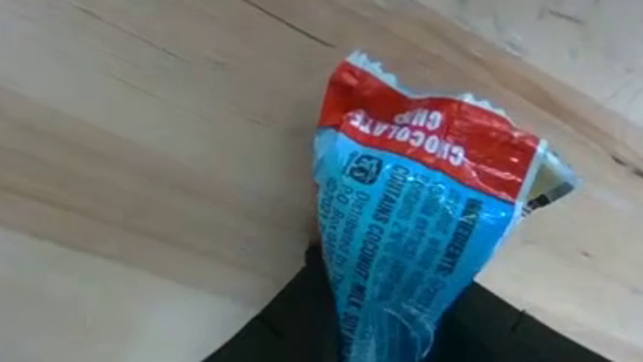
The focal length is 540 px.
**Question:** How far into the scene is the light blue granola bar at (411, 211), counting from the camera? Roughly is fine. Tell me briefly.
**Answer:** Maybe 73 millimeters.

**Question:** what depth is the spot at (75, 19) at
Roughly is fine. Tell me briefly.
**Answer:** Depth: 86 millimeters.

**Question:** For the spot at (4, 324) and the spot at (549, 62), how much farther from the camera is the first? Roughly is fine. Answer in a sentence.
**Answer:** My estimate is 36 millimeters.

